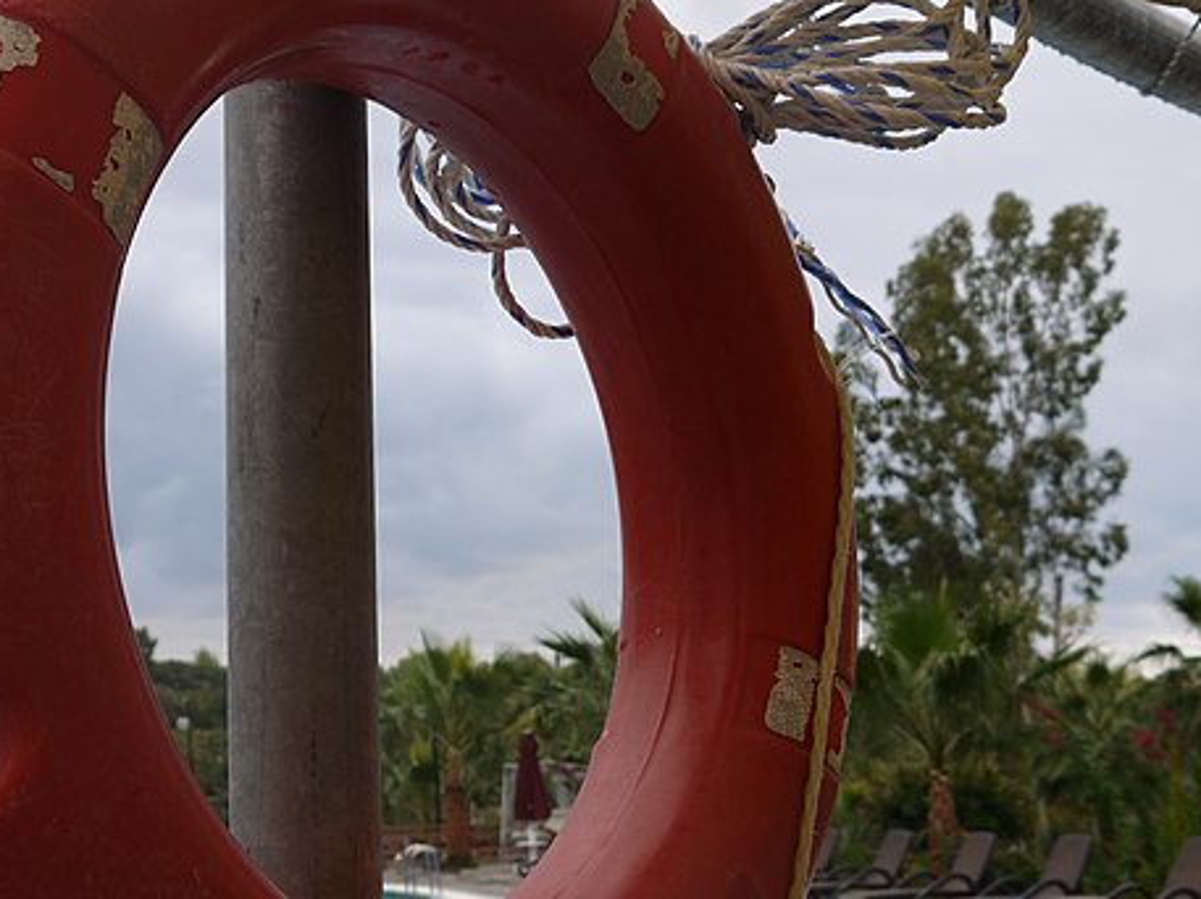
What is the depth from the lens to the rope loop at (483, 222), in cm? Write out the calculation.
Opposite edges: (396, 147), (573, 330)
Physical size across the line of sight ≈ 28.0 cm
Size in the image = √((573 − 396)² + (330 − 147)²) = 255 px
Focal length ≈ 1650 px
Depth = focal length × physical size ÷ size in the image = 1650 × 28.0 ÷ 255 = 181.2 cm
